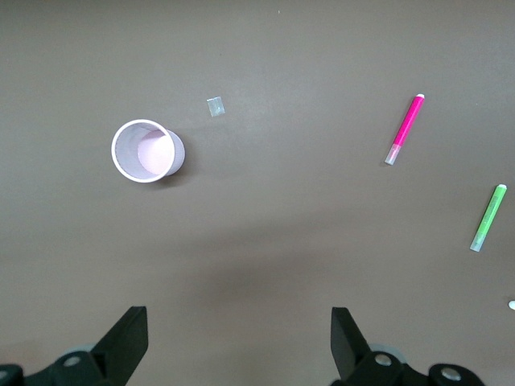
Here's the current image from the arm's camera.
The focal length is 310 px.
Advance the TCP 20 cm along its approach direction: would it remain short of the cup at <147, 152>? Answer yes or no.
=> Yes.
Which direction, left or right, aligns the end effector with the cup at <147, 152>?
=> Left.
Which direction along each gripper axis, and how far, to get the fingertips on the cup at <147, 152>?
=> Left by 18.0 cm, up by 10.5 cm, forward by 37.3 cm.
